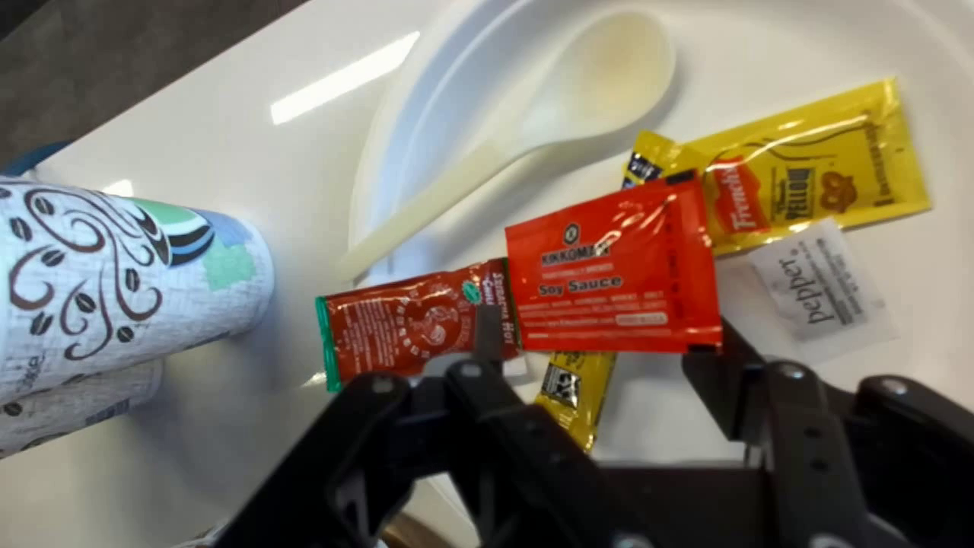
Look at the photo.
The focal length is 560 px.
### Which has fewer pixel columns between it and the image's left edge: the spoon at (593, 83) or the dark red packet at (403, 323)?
the dark red packet

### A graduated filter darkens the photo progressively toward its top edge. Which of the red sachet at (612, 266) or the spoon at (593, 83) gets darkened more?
the spoon

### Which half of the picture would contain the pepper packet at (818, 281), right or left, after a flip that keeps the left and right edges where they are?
right

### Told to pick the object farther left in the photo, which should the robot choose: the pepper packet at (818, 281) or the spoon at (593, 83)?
the spoon

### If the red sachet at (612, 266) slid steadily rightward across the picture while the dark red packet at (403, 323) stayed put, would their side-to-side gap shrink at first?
no

